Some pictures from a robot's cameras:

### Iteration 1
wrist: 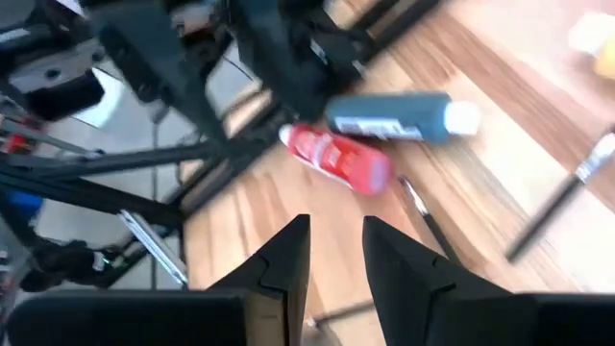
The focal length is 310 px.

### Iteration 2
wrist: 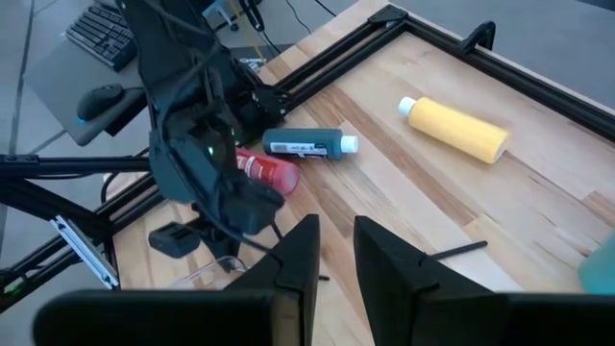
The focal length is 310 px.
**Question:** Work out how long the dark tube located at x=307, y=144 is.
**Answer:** 16.5 cm

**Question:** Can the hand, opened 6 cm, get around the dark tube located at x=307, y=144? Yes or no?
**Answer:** yes

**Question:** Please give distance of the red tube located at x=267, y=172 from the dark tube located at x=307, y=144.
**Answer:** 7.9 cm

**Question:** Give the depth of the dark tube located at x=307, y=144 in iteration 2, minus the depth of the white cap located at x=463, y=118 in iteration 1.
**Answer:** 22.7 cm

